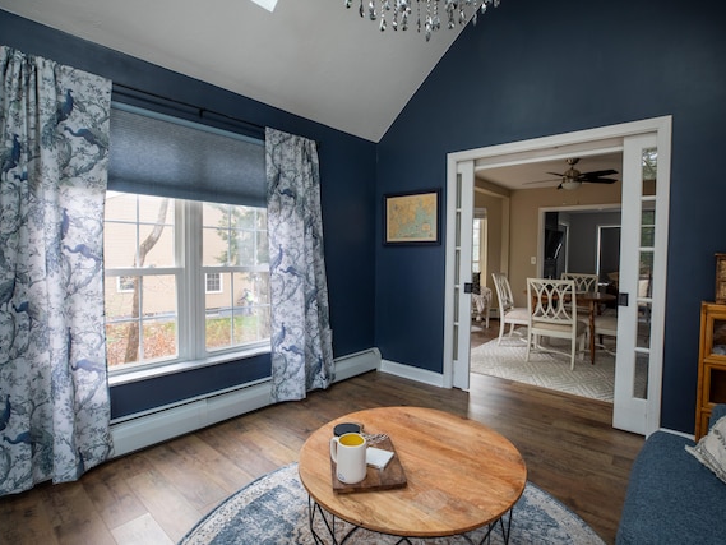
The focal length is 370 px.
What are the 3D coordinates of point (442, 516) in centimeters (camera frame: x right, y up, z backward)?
(24, -73, -109)

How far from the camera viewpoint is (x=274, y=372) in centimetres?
303

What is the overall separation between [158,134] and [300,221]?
3.77 feet

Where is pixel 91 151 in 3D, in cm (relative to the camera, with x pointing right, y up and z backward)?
(-152, 68, -214)

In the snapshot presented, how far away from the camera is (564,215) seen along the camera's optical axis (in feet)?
29.0

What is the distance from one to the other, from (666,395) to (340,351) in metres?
2.60

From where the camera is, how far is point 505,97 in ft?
9.80

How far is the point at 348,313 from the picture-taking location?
3760mm

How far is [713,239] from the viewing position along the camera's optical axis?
2181mm

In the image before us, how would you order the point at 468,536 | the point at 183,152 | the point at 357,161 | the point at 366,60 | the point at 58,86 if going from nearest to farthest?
the point at 468,536, the point at 58,86, the point at 183,152, the point at 366,60, the point at 357,161

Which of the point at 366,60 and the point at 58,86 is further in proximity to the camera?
the point at 366,60

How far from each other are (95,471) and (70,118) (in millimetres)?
1980

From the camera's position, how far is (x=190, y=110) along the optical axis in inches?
102

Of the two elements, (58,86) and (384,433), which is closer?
(384,433)

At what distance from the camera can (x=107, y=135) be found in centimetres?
219

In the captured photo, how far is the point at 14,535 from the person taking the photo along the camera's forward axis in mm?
1687

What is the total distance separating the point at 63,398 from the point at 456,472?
2.06m

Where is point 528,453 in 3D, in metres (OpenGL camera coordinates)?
(1.05, -1.14, -2.27)

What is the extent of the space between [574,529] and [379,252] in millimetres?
2856

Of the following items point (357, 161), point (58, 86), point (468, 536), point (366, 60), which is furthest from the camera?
point (357, 161)

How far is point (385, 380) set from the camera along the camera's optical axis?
3661 mm

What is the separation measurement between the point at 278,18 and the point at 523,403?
3.43 metres

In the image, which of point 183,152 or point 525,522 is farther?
point 183,152
